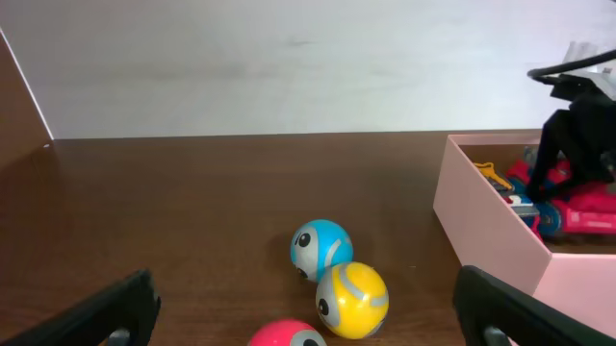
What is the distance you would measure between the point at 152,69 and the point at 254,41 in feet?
0.651

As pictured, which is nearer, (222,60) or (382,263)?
(382,263)

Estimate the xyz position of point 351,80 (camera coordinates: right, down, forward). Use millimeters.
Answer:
(78, -173, 578)

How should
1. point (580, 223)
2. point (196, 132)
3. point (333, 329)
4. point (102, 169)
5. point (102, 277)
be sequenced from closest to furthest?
point (333, 329) → point (580, 223) → point (102, 277) → point (102, 169) → point (196, 132)

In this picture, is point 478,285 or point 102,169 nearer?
point 478,285

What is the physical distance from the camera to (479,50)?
551 millimetres

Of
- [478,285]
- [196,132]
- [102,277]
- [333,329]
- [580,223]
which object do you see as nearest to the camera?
[478,285]

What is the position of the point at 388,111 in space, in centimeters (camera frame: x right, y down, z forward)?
(15.3, -12.0, 60.7)

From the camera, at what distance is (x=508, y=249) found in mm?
240

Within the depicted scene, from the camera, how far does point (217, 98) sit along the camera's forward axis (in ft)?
1.956

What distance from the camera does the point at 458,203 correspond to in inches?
12.91

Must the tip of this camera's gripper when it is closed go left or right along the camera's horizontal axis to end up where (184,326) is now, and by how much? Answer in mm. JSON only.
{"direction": "left", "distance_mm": 108}

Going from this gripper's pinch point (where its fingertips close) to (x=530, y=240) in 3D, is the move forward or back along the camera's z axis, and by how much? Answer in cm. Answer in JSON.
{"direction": "forward", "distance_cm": 11.9}

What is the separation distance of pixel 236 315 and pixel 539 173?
31.3cm

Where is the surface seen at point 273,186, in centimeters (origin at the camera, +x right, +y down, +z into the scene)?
(-5.2, 1.9, 46.1)

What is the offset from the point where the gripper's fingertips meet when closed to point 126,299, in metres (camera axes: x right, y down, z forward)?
(-0.046, -0.001, -0.016)

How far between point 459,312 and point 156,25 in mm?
618

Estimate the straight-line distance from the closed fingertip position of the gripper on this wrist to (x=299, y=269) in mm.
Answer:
198

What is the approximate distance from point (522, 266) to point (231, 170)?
1.322 feet

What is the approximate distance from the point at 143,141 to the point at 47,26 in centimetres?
24.6

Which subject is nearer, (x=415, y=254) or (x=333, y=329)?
(x=333, y=329)

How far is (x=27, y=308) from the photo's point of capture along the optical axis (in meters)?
0.290

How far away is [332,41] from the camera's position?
1.793 ft

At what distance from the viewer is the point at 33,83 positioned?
59.1 centimetres

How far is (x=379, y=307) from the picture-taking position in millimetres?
231

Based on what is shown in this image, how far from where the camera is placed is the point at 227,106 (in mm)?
603

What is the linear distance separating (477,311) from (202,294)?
27.3 cm
